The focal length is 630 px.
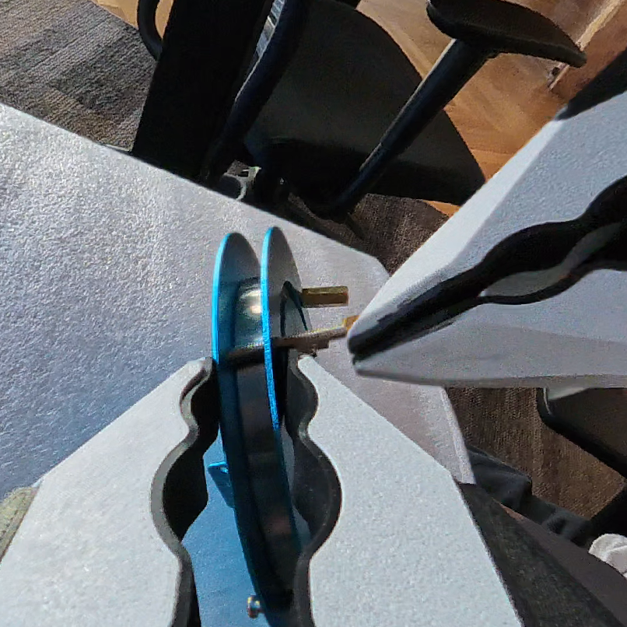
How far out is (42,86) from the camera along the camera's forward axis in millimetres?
1553

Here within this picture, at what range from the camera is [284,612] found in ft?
0.440

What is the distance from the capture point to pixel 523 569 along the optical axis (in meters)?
0.079

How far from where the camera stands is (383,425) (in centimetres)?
10.8

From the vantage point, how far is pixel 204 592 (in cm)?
19.1

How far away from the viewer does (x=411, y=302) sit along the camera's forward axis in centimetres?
13.5

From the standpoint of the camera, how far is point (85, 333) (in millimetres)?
240

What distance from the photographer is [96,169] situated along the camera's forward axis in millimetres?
317

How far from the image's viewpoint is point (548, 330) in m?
0.128
